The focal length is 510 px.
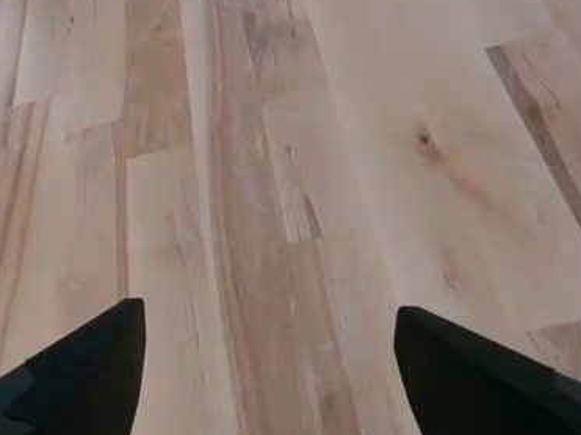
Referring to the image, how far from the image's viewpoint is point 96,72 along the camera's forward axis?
0.355 metres

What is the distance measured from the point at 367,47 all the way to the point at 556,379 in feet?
0.934

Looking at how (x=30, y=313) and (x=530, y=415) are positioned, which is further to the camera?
(x=30, y=313)

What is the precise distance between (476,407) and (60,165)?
0.302 meters

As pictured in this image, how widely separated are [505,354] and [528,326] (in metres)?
0.164

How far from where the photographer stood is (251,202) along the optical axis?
28.3 cm

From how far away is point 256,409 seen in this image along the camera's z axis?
226 millimetres

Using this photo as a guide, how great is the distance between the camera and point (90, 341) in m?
0.078

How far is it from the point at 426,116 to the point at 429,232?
7.4 cm

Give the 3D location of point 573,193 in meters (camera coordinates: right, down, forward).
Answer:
(0.135, -0.011, 0.263)

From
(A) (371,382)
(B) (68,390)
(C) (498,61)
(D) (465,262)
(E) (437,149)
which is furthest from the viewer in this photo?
(C) (498,61)

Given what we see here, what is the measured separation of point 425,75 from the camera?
312 mm

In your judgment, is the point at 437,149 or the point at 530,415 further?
the point at 437,149

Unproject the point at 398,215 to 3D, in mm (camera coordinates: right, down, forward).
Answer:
(54, -1, 268)

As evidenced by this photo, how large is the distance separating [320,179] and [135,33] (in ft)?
0.640

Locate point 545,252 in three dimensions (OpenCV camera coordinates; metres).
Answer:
(0.116, 0.017, 0.249)

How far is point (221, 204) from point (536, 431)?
229mm

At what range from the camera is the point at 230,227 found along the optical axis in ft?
0.905

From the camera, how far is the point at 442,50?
0.320 meters

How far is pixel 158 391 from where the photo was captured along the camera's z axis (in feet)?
0.768

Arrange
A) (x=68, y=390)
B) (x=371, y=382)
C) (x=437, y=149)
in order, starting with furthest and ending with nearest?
(x=437, y=149), (x=371, y=382), (x=68, y=390)

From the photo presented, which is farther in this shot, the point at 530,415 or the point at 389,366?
the point at 389,366

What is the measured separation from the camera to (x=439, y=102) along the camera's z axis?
0.301 m
